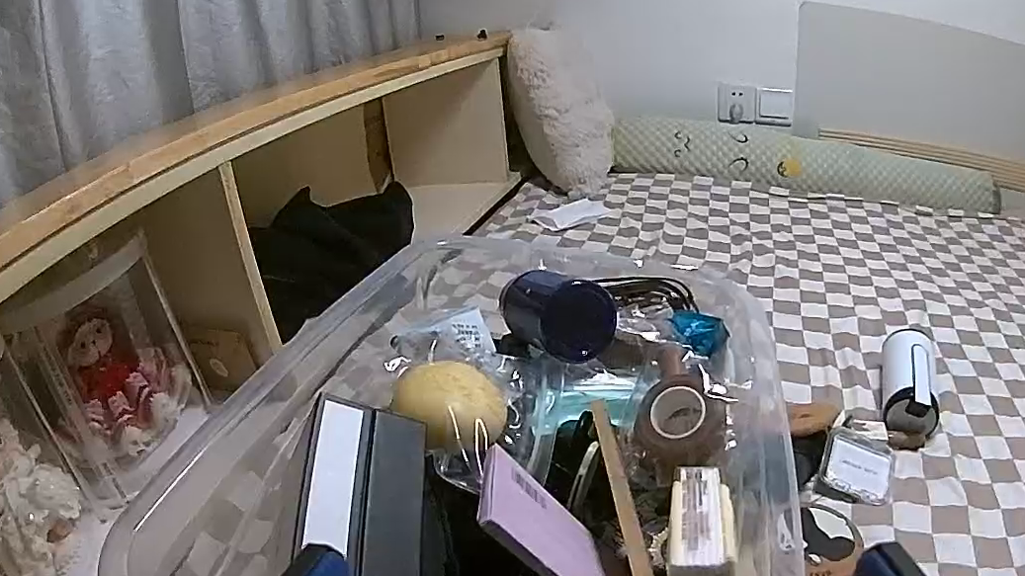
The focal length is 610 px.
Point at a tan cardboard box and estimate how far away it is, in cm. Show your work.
Position in the image: (702, 570)
Opposite edges: (666, 567), (736, 564)
Apparent span = √((736 − 666)² + (567 − 564)²) = 70 px
Real span ≈ 2.5 cm
Depth = focal length × real span / apparent span = 610 × 2.5 / 70 = 21.8 cm
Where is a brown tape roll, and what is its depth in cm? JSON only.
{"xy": [677, 412], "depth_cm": 33.0}
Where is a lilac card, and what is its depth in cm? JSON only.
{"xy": [549, 548], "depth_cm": 22.4}
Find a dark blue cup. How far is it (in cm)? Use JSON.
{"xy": [562, 316], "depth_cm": 35.9}
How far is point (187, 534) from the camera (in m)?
0.22
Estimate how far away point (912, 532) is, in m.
0.47
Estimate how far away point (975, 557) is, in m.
0.43
